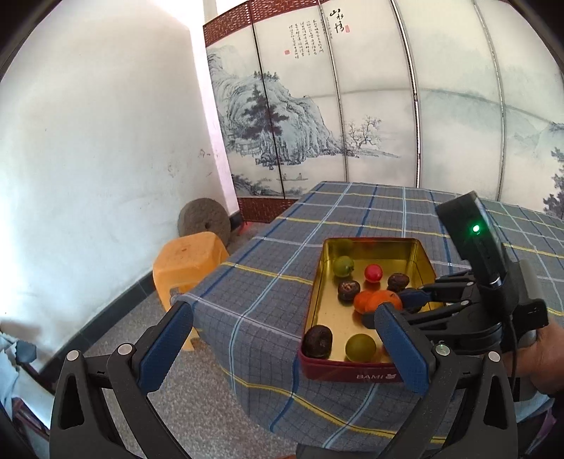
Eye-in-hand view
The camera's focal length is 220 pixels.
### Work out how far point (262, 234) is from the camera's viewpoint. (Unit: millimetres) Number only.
531

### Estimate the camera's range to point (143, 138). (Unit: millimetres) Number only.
1118

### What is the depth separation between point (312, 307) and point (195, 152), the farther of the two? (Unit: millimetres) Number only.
1252

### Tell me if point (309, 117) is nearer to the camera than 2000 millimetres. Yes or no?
yes

